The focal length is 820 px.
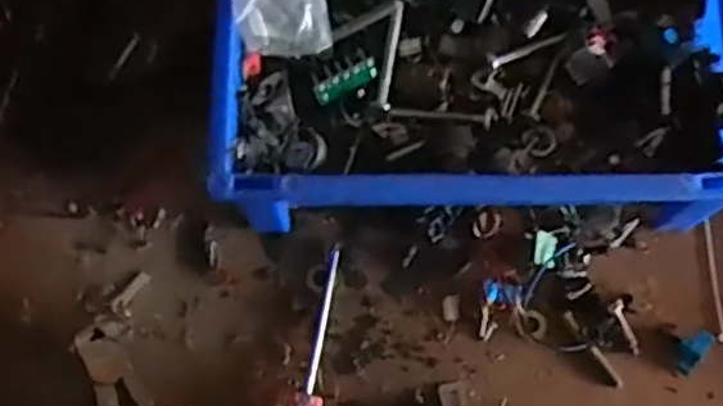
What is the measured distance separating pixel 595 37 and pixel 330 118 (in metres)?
0.164

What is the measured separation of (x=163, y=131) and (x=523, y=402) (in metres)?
0.293

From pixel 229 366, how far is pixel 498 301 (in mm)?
173

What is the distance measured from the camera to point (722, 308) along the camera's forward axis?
515 millimetres

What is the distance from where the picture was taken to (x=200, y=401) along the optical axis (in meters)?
0.495

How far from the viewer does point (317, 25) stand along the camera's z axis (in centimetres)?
50.5

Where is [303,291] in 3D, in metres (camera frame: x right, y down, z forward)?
(-0.037, 0.056, 0.522)

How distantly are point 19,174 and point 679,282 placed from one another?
16.43 inches

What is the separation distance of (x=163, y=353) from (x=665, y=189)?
312mm

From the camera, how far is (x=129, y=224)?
53.6 cm

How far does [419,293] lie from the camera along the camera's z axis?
20.45 inches

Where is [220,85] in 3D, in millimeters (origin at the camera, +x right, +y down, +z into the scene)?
(-80, -66, 477)

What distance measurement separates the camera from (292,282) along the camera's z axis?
0.526 meters

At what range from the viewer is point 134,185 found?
543 millimetres

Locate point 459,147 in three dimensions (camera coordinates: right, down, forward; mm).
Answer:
(58, -33, 490)

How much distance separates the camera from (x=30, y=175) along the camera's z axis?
1.684 feet

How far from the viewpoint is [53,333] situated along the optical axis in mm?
509

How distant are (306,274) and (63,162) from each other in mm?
168
